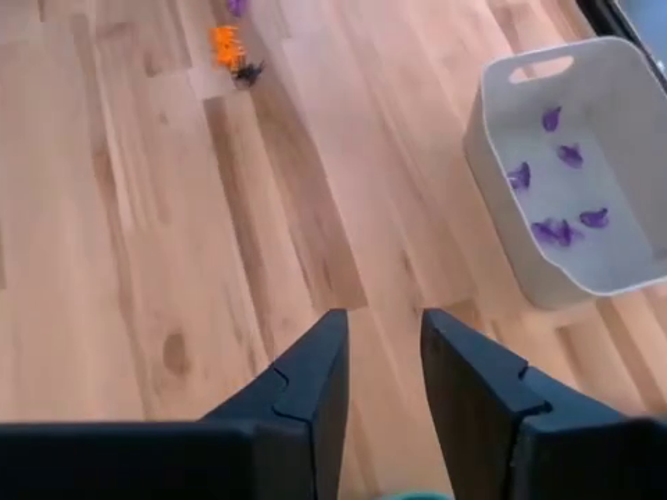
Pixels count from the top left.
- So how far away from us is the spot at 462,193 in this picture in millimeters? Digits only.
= 394
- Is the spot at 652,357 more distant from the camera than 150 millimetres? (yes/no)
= yes
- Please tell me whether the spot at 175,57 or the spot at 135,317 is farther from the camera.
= spot at 175,57
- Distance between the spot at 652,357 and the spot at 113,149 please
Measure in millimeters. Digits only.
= 485
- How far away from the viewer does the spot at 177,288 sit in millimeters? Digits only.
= 364
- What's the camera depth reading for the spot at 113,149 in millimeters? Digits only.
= 403
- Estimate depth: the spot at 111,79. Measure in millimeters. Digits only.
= 427
